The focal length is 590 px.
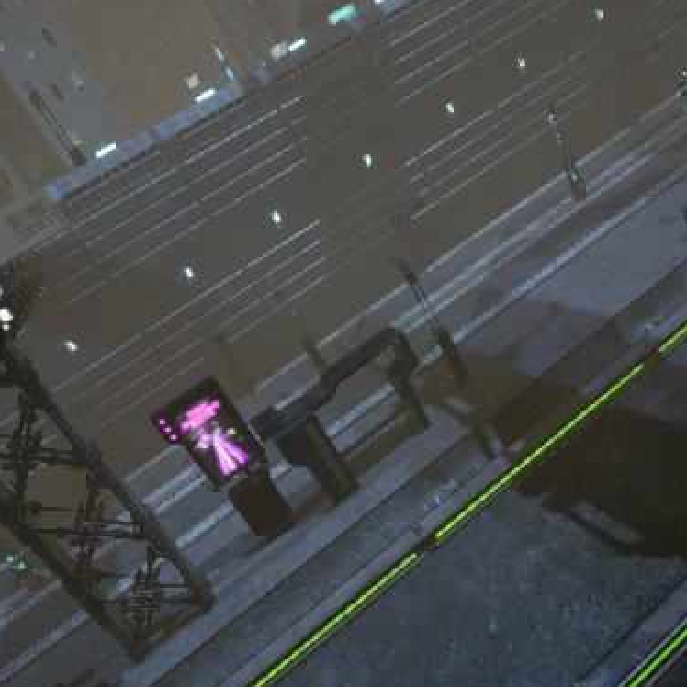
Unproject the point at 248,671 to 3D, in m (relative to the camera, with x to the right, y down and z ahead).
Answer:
(-2.66, 9.11, 16.84)

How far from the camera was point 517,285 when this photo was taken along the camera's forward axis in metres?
27.5

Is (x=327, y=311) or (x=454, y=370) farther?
(x=327, y=311)

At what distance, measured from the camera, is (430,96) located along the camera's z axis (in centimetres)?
3270

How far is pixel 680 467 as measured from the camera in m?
16.4

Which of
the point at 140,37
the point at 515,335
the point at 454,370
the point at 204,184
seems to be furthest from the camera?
the point at 140,37

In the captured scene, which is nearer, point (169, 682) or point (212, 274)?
point (169, 682)

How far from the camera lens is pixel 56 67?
123ft

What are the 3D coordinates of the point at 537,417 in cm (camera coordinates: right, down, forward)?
(664, 251, 2044)

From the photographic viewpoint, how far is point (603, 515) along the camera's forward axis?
1633 centimetres

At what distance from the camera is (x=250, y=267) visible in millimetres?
30899

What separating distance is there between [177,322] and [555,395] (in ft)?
61.4

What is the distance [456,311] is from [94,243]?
57.9 feet

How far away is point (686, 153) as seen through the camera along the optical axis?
30.7 metres

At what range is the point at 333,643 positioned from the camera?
56.3ft

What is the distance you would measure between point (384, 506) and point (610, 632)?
7.57m

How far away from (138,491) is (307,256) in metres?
14.7

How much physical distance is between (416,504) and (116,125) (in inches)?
1328

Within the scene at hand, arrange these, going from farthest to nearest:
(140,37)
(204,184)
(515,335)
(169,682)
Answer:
(140,37)
(204,184)
(515,335)
(169,682)

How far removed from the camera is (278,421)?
1975 cm

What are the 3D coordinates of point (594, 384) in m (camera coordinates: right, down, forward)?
(8.31, 1.33, 19.73)

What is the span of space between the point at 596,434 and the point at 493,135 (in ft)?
72.6

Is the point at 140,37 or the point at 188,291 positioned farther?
the point at 140,37
